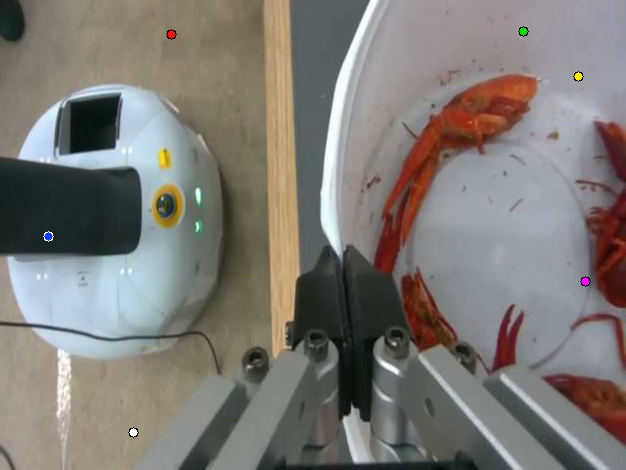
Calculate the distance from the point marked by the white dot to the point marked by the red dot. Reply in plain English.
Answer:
Approximately 106.1 centimetres.
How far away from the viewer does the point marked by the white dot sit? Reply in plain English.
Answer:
It's 107.1 centimetres away.
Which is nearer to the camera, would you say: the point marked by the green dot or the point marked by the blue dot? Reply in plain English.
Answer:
The point marked by the green dot, I think.
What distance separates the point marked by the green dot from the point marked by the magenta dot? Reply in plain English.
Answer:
It comes to 11.9 centimetres.
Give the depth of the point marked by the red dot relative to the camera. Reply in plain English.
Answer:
Roughly 114.1 centimetres.
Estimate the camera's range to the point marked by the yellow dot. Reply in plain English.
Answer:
The point marked by the yellow dot sits about 18.2 centimetres away.
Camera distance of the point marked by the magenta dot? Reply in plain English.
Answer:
Looks like 19.2 centimetres.
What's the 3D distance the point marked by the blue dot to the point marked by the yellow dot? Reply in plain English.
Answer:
Just about 90.4 centimetres.
